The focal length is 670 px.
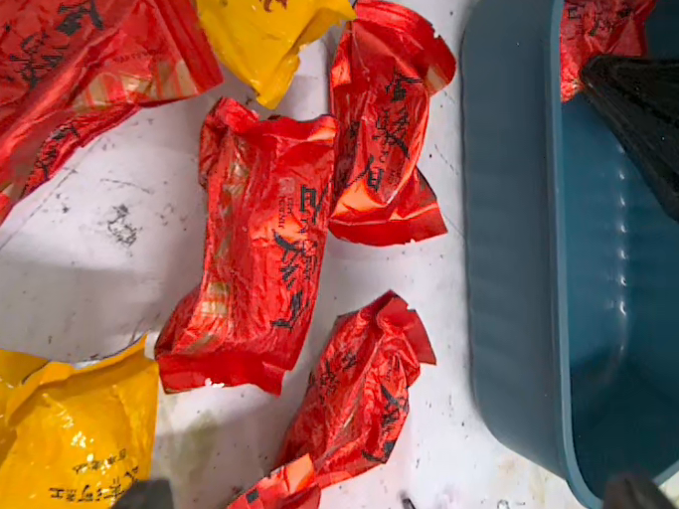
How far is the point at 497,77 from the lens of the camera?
28.9 cm

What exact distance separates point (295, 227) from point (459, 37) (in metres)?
0.141

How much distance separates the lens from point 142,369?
0.712 ft

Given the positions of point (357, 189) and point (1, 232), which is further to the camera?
point (357, 189)

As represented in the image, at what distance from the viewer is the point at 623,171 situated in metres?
0.405

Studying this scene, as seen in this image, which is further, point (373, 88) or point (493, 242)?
point (493, 242)

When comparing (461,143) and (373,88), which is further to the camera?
(461,143)

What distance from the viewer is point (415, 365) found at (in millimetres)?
266

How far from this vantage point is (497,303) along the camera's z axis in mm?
309

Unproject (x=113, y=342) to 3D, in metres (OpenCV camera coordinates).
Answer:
(-0.074, 0.025, 0.238)

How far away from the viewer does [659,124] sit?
0.968 ft

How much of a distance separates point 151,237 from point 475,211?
5.92 inches

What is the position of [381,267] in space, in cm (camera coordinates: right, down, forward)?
(2.0, 0.4, 30.4)

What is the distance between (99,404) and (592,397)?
11.84 inches

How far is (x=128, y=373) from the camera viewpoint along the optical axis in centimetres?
21.1

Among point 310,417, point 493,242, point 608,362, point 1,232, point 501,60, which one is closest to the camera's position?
point 1,232

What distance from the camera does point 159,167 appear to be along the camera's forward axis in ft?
0.783

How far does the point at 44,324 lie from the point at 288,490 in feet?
0.320

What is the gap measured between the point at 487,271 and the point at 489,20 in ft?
0.360

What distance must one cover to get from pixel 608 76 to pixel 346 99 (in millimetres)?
149

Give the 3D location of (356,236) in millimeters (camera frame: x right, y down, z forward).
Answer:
(7, -9, 267)

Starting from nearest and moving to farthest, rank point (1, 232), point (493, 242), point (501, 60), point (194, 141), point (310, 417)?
point (1, 232)
point (194, 141)
point (310, 417)
point (501, 60)
point (493, 242)

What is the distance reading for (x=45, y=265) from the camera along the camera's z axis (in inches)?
8.73
